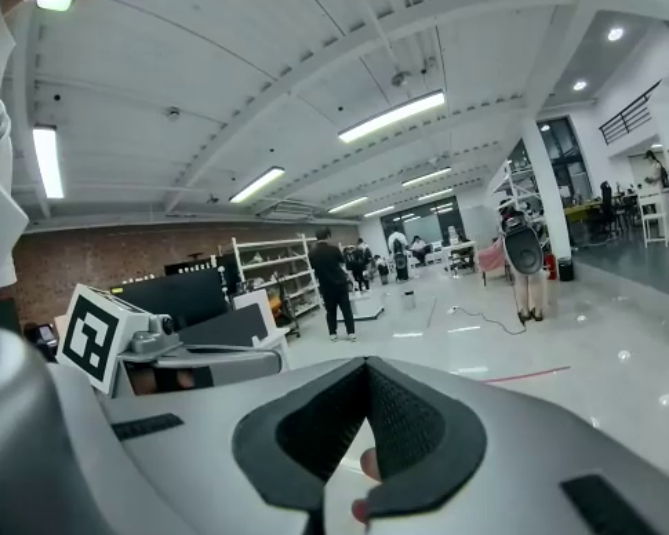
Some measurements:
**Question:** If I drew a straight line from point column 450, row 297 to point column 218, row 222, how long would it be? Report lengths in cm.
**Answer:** About 479.1 centimetres.

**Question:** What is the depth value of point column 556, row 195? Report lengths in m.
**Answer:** About 1.919 metres from the camera.

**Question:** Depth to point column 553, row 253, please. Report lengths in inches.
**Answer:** Around 84.8 inches.

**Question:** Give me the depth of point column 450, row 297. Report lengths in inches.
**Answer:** Looks like 125.3 inches.

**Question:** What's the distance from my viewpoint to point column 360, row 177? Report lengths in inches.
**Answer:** 164.0 inches from the camera.

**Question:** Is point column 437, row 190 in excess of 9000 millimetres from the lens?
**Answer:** no

